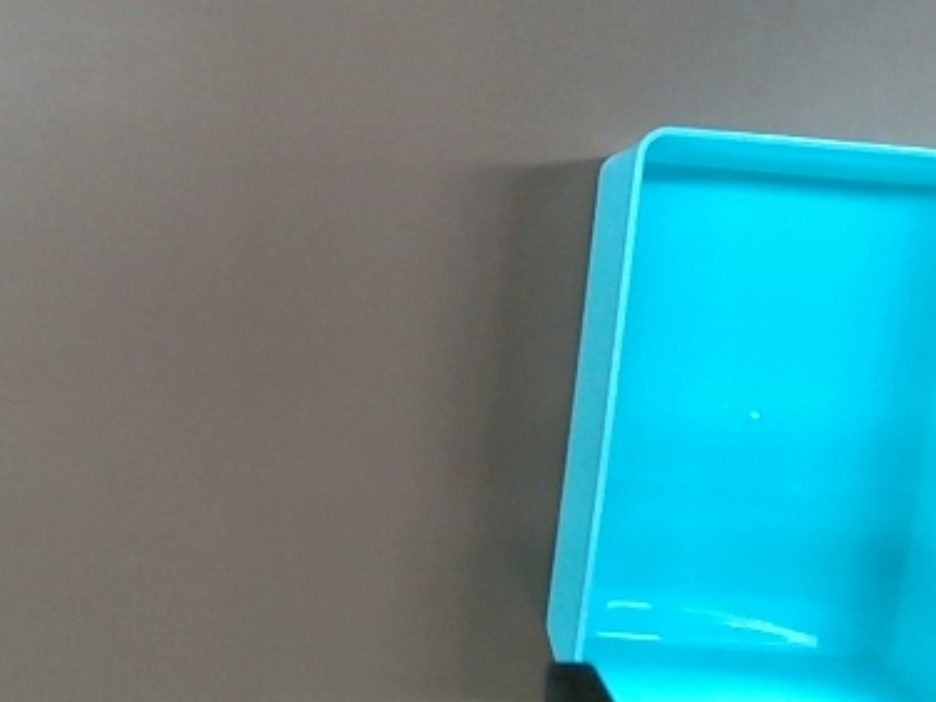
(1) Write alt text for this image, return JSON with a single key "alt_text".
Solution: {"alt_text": "Top-down view of an empty bright blue plastic bin on a plain grey-brown surface, partly cut off at the right edge."}
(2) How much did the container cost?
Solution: Can't tell its price from a photo.
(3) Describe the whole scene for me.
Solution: A bright cyan, shallow-walled container with rounded corners sits on a plain grey-brown surface, running out of frame on the right. It looks empty apart from some light reflections and a tiny pale speck on its floor. A small black part, probably the gripper, pokes in at the bottom edge, and the left side of the view is bare surface.
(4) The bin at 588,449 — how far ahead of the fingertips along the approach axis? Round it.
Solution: 36 cm.
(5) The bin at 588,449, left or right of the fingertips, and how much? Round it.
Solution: 15 cm right.
